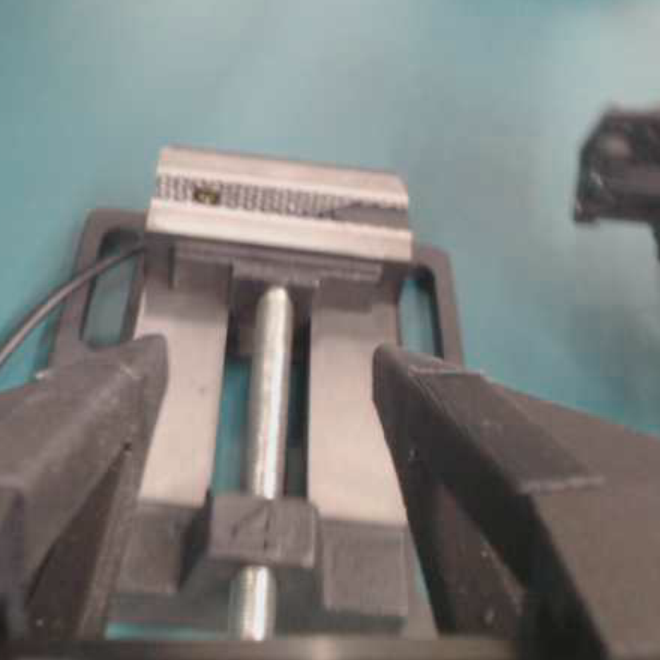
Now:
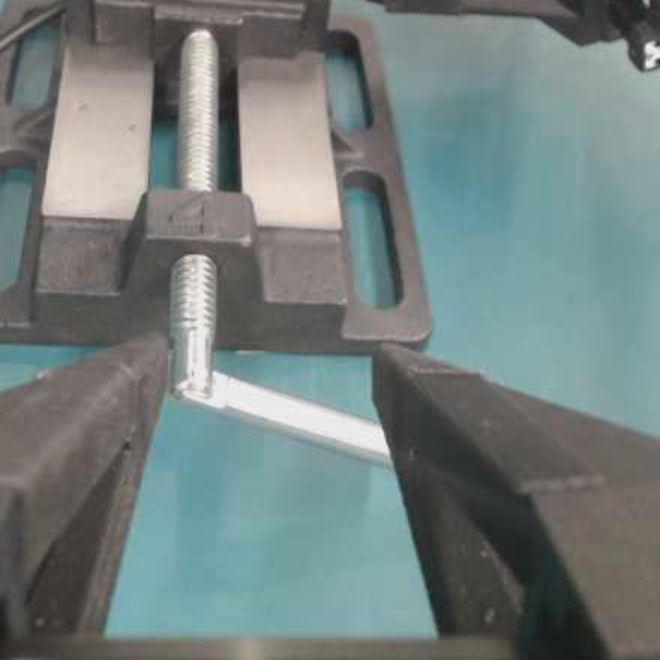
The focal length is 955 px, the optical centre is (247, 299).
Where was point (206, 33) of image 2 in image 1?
[282, 294]
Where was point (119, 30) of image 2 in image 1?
[196, 279]
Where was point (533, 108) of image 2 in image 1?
[608, 359]
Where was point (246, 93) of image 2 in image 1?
[318, 353]
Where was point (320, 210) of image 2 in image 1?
[384, 503]
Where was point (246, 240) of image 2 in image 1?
[309, 559]
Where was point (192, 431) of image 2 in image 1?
out of view
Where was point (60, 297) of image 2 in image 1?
[118, 592]
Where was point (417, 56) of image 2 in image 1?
[492, 292]
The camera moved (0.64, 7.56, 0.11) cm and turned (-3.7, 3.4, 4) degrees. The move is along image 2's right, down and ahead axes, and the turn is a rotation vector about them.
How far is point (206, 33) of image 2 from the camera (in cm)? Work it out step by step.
Same point in image 1: (282, 294)
Lens distortion: small
With the camera's turn undone = (282, 294) rotated by (3.7, -3.4, -4) degrees = (223, 232)
Parallax in y = 232 - 33 = 199 px
Pixels from centre = 232 - 299 = -67 px
Depth = (focal length * move down - pixels from centre * move ahead) / parallax = (955 * 7.56 - (-67) * 0.11) / 199 = (7219.8 - (-7.37)) / 199 = 7227.17 / 199 = 36.3 cm
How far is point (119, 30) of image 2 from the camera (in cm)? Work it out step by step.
Same point in image 1: (196, 279)
Lens distortion: small
With the camera's turn undone = (196, 279) rotated by (3.7, -3.4, -4) degrees = (135, 223)
Parallax in y = 223 - 30 = 193 px
Pixels from centre = 223 - 299 = -76 px
Depth = (focal length * move down - pixels from centre * move ahead) / parallax = (955 * 7.56 - (-76) * 0.11) / 193 = (7219.8 - (-8.36)) / 193 = 7228.16 / 193 = 37.5 cm
